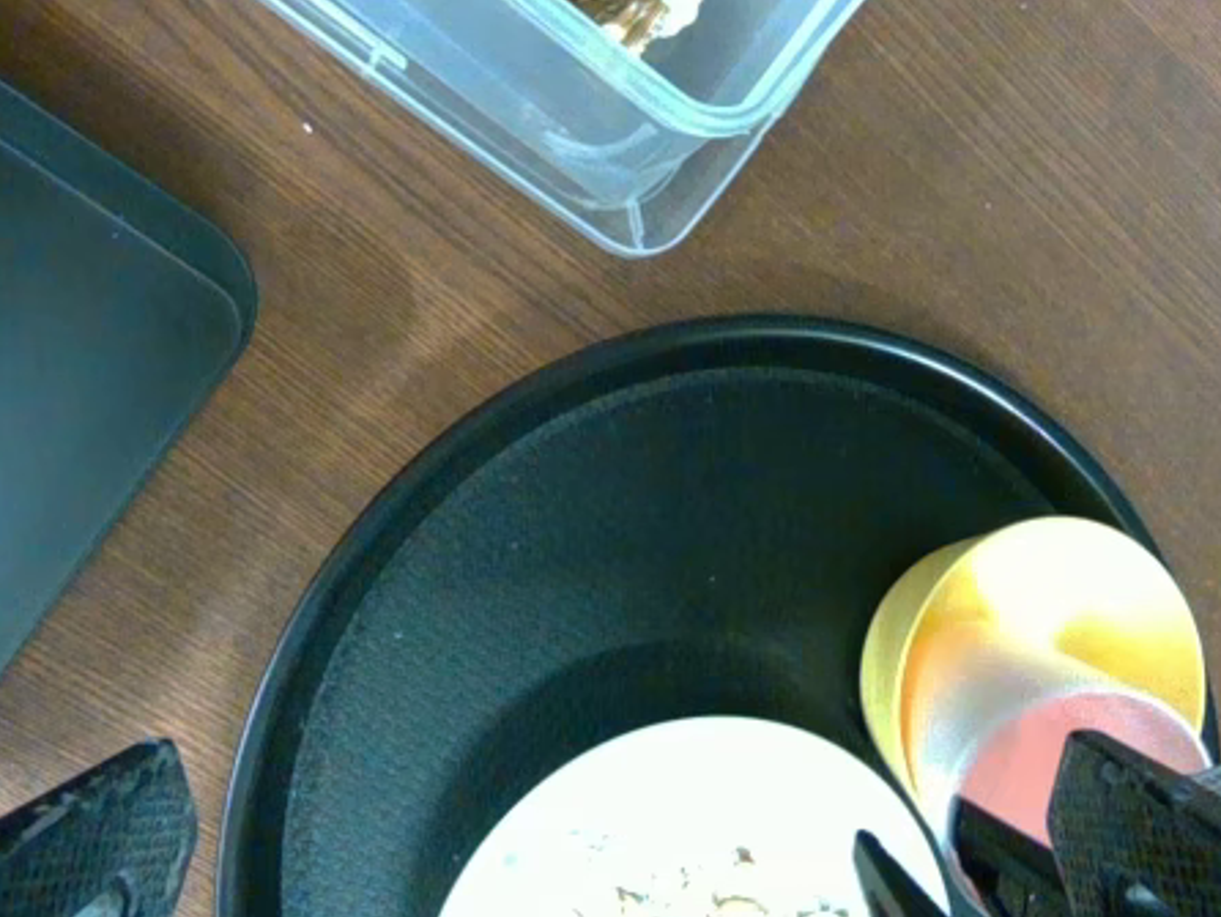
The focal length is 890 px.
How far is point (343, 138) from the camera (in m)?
0.290
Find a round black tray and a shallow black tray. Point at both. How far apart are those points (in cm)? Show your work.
Round black tray: at (617, 567), depth ≈ 30.6 cm
Shallow black tray: at (4, 305), depth ≈ 26.0 cm
Offset in the image plane ≈ 19.9 cm
Depth offset = 30.6 - 26.0 = 4.6 cm
Distance = √(offset in the image plane² + depth offset²) = √(19.9² + 4.6²) = 20.4 cm
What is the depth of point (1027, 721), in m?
0.244
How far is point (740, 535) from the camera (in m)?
0.318
